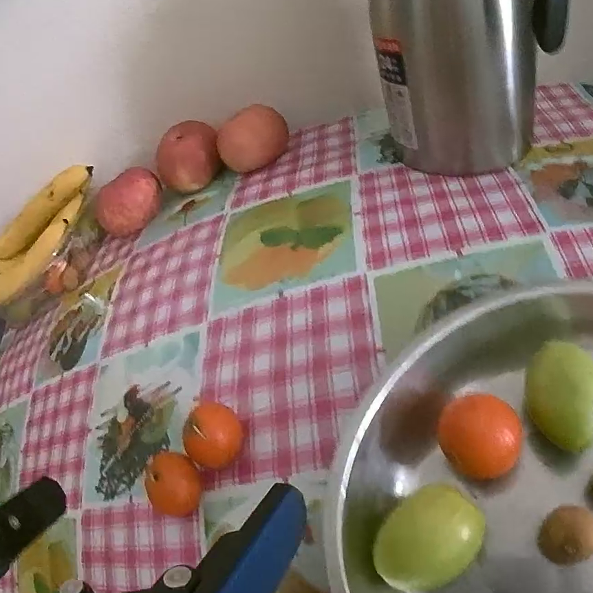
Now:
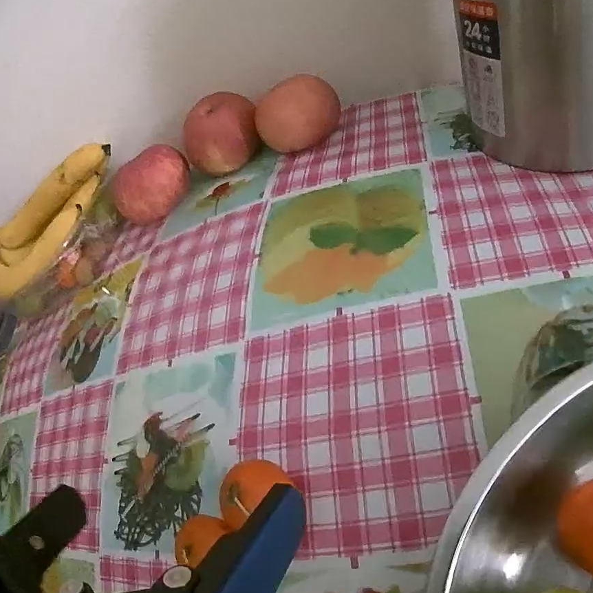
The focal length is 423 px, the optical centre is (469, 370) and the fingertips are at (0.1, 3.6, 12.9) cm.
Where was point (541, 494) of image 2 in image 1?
[428, 415]
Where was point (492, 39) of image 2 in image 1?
[400, 69]
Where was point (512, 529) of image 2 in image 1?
[405, 442]
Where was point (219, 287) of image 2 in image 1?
[187, 283]
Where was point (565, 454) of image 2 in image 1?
[447, 382]
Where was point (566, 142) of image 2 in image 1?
[468, 149]
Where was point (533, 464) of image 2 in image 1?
[417, 390]
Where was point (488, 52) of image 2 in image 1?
[398, 80]
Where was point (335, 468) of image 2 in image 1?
[273, 410]
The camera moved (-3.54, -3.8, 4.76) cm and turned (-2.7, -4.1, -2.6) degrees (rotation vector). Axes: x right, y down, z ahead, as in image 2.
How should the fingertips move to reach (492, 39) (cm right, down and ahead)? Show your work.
In image 1: (400, 69)
Lens distortion: too large to triangulate
Depth by eye ≈ 18.6 cm
Right of the camera ≈ 1.3 cm
Down from the camera ≈ -18.9 cm
From the fingertips = (right, down, depth) − fingertips = (1.3, -18.9, 18.6) − (0.1, 3.6, 12.9) = (1.2, -22.5, 5.7) cm
Between the fingers? no
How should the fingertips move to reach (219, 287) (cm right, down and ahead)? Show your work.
In image 1: (187, 283)
Lens distortion: too large to triangulate
Depth by eye ≈ 24.0 cm
Right of the camera ≈ -16.5 cm
Down from the camera ≈ -5.5 cm
From the fingertips = (right, down, depth) − fingertips = (-16.5, -5.5, 24.0) − (0.1, 3.6, 12.9) = (-16.6, -9.1, 11.1) cm
Between the fingers? no
